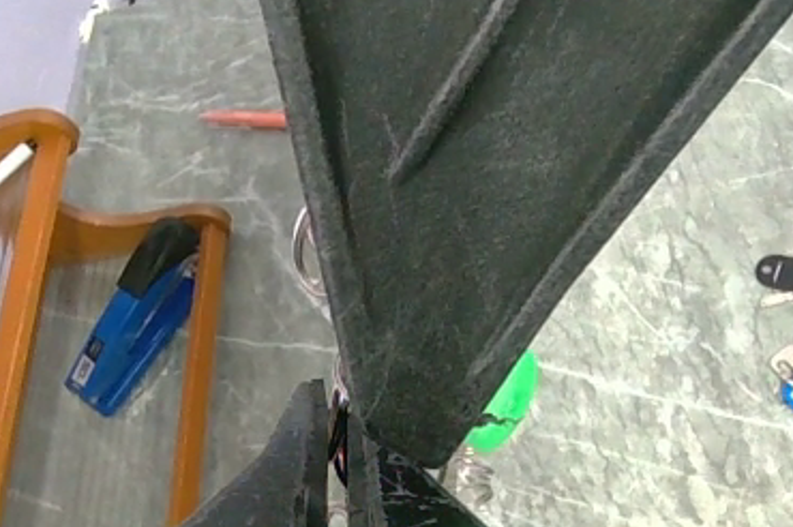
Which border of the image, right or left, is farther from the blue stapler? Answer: right
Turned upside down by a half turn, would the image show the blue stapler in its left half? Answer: no
